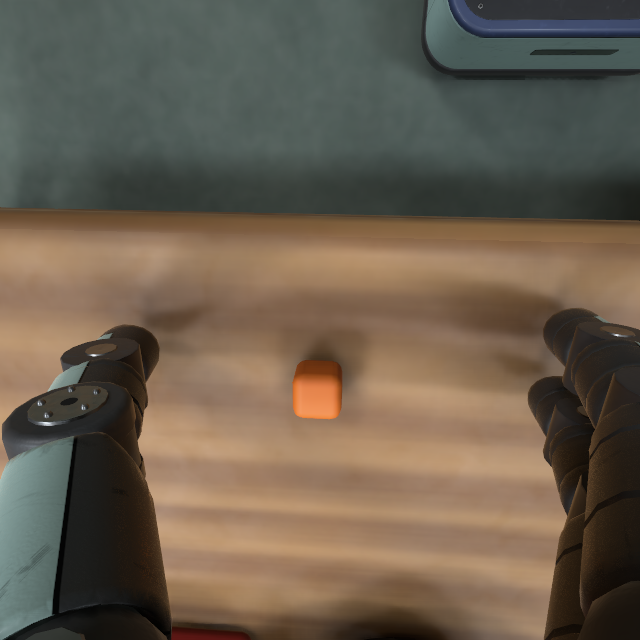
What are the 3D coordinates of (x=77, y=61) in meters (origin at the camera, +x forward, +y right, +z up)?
(0.822, -0.557, 0.594)

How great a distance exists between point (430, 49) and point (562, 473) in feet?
2.734

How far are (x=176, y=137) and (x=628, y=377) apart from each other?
0.993 metres

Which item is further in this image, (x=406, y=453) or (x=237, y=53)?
(x=237, y=53)

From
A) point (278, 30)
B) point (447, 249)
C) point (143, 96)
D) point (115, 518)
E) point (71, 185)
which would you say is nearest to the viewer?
point (115, 518)

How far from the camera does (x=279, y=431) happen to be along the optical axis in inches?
7.36

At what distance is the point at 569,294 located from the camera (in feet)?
0.510

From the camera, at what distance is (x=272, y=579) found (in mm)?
223

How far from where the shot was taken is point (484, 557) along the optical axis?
0.207m

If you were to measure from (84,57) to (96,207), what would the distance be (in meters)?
0.330

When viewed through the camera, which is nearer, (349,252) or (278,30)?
(349,252)

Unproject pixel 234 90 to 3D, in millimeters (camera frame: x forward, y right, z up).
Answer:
(823, -197, 528)

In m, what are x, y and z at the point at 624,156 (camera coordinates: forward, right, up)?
(0.821, 0.700, 0.376)

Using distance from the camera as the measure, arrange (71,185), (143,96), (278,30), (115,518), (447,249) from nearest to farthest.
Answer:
(115,518)
(447,249)
(278,30)
(143,96)
(71,185)

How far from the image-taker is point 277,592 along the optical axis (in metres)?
0.226

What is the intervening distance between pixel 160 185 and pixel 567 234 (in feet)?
3.124

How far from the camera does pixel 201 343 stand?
0.173 meters

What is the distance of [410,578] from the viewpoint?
216 millimetres

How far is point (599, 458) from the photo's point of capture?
67 mm

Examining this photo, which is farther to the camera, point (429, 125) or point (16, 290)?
point (429, 125)

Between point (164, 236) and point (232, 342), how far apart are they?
57mm

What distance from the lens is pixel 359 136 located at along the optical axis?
839 millimetres

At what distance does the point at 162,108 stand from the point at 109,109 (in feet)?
0.425
